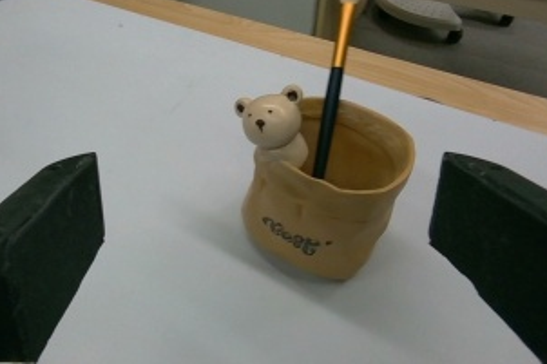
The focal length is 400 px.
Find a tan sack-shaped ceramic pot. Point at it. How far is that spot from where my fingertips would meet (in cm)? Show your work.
Where the fingertips would meet: pixel (262, 169), depth: about 11.2 cm
Tan sack-shaped ceramic pot: pixel (316, 220), depth: about 18.8 cm
Ahead = object depth - fingertip depth = 18.8 - 11.2 = 7.6 cm
Right of the fingertips: about 3.2 cm
Down from the fingertips: about 2.9 cm
Total distance = sqrt(ahead^2 + right^2 + down^2) = sqrt(7.6^2 + 3.2^2 + 2.9^2) = 8.7 cm
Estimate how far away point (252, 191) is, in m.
0.218
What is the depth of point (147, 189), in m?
0.276
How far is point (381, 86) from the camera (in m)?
0.363
